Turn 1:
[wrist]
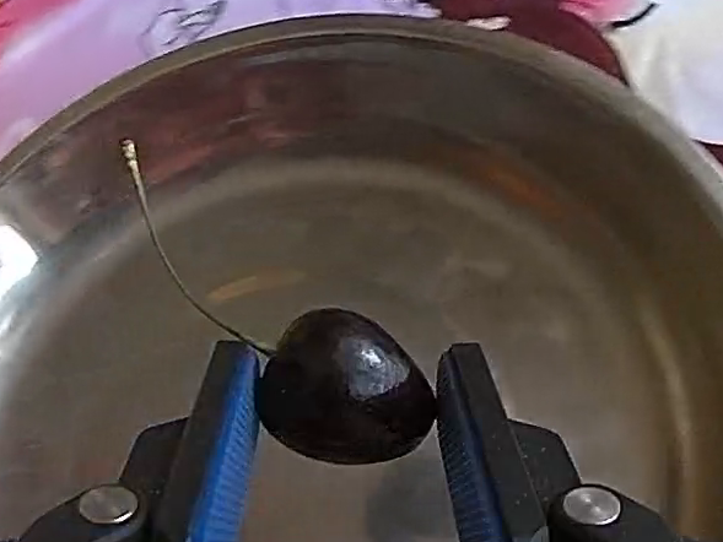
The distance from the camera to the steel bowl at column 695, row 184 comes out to 14.8 centimeters.
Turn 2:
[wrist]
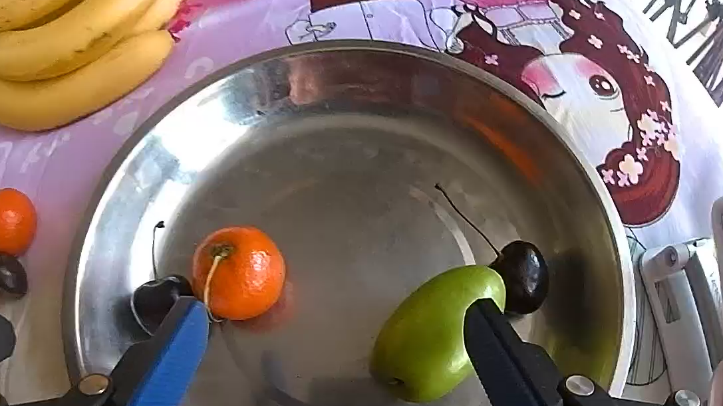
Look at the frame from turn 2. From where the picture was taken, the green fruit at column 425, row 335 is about 13.0 centimeters away.
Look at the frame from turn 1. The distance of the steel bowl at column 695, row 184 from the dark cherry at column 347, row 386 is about 8.8 centimeters.
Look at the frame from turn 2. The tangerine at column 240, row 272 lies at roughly 14.6 centimeters from the camera.
